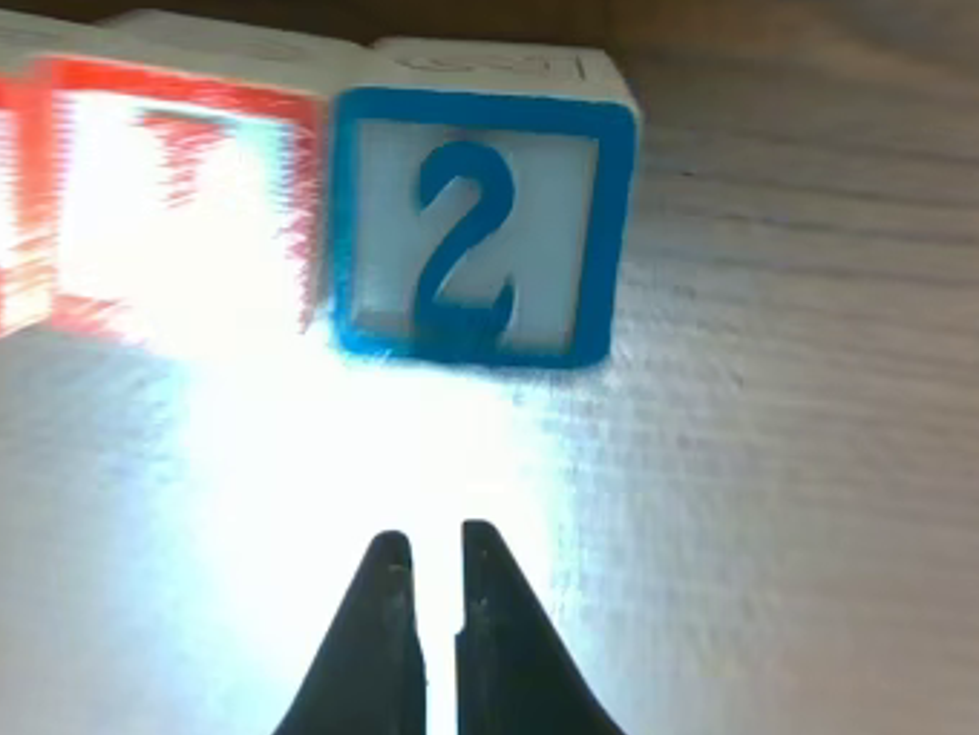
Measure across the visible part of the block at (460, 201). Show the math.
True size ≈ 2.8 cm
Edges: (332, 194), (625, 212)
Size in pixels = √((625 − 332)² + (212 − 194)²) = 294 px
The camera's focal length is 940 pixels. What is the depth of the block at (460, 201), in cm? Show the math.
Depth = focal length × true size ÷ size in pixels = 940 × 2.8 ÷ 294 = 9.0 cm
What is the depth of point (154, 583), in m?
0.15
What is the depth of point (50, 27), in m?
0.11
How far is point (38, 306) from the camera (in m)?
0.10
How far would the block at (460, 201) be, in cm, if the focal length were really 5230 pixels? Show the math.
Depth = focal length × true size ÷ size in pixels = 5230 × 2.8 ÷ 294 = 49.8 cm
